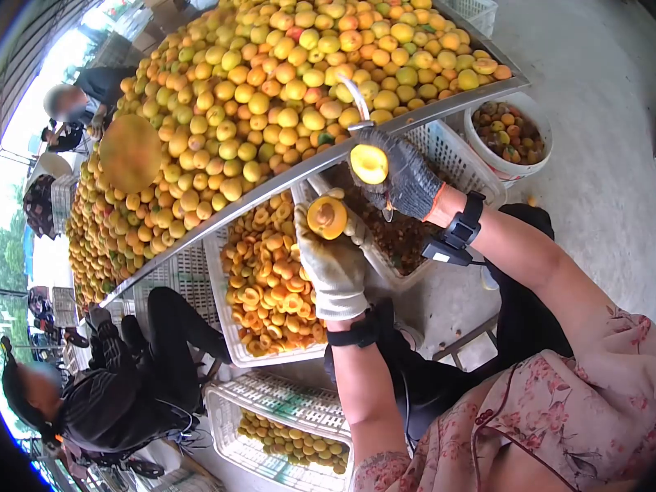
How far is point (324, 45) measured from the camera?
0.363m

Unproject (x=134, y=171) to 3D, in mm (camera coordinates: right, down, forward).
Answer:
(-507, -183, 488)

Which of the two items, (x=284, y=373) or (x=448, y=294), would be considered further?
(x=284, y=373)

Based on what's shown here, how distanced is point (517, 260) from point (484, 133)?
1.543ft

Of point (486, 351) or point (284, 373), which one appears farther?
point (284, 373)

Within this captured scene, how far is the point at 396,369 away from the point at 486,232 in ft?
0.817

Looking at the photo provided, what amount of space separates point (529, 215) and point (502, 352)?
0.940 feet

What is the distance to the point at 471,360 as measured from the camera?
2.160ft

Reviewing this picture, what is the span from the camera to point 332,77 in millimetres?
402

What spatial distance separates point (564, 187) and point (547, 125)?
294 millimetres

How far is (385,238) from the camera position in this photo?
75.2 cm

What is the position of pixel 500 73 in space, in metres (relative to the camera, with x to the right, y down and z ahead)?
(0.324, -0.326, 0.306)

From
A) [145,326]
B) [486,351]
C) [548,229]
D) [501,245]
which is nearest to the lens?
[501,245]

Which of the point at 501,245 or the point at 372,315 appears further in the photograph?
the point at 372,315

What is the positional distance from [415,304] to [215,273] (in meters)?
0.620

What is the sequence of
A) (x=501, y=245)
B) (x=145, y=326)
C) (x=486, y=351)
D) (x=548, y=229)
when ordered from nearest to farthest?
1. (x=501, y=245)
2. (x=548, y=229)
3. (x=486, y=351)
4. (x=145, y=326)

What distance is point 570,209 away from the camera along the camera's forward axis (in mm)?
547

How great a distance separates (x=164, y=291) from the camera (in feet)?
2.250

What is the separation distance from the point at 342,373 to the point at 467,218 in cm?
25.3

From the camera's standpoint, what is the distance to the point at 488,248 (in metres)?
0.258

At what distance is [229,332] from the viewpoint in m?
0.679

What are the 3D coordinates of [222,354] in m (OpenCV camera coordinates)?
(-0.412, 0.423, 0.854)

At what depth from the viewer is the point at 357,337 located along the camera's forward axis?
304 millimetres
